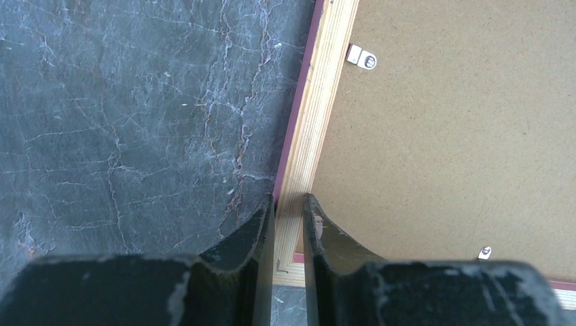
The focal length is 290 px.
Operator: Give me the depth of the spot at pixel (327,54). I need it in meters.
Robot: 0.131 m
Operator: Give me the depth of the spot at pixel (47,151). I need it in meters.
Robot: 0.140 m
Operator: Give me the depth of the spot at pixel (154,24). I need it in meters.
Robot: 0.133 m
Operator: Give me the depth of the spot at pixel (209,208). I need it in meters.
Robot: 0.161 m
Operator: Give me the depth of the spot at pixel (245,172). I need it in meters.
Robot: 0.159 m
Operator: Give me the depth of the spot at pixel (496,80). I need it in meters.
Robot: 0.158 m
